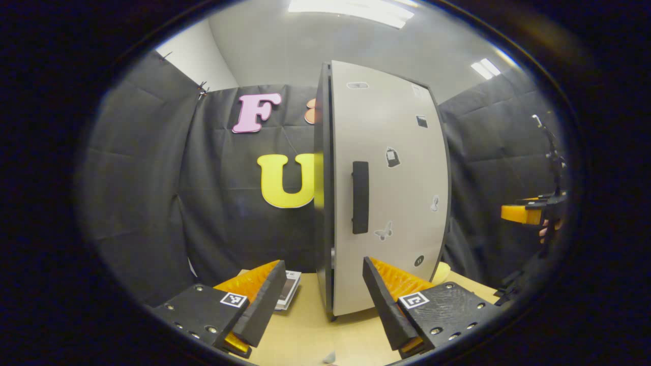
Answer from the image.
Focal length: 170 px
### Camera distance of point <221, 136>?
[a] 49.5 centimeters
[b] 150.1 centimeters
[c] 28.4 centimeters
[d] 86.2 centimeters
[d] 86.2 centimeters

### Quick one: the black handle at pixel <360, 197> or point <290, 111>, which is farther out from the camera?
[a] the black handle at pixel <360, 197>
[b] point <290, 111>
[b] point <290, 111>

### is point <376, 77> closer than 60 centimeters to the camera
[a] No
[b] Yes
[b] Yes

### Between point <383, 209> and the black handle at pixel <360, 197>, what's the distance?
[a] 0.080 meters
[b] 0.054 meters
[a] 0.080 meters

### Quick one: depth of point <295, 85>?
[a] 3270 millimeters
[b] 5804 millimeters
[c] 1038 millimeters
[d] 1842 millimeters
[c] 1038 millimeters

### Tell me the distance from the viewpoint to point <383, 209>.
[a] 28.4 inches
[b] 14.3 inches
[b] 14.3 inches

